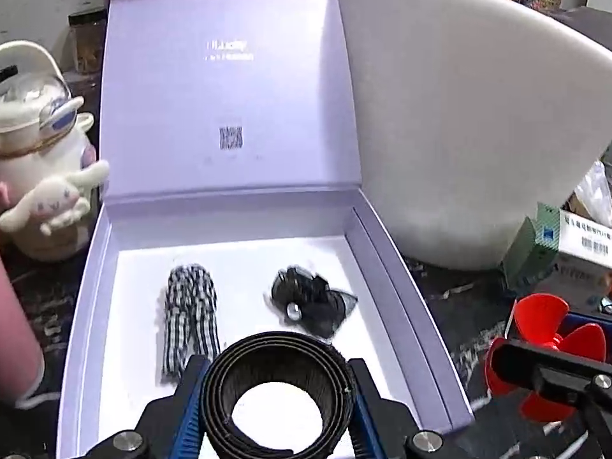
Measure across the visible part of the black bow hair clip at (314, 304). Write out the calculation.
Real size ≈ 6.1 cm
Edges: (273, 281), (343, 321)
Apparent size = √((343 - 273)² + (321 - 281)²) = 81 px
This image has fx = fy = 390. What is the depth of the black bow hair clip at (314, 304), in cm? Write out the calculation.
Distance = focal length × real size / apparent size = 390 × 6.1 / 81 = 29.4 cm
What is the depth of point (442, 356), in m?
0.220
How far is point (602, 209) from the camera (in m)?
0.294
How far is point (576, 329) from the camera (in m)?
0.123
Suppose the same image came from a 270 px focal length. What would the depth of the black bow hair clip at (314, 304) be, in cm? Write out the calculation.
Distance = focal length × real size / apparent size = 270 × 6.1 / 81 = 20.3 cm
